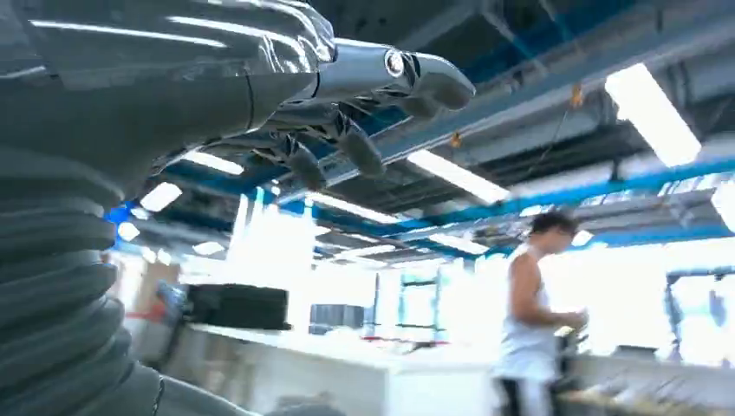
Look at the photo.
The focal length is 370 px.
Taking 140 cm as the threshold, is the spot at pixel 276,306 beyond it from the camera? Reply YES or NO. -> NO
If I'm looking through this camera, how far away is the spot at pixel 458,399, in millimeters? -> about 464 mm
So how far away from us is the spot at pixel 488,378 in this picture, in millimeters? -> about 504 mm
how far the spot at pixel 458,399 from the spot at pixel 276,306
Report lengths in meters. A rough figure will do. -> about 0.66 m
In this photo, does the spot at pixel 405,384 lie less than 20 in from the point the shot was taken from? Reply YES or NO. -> YES
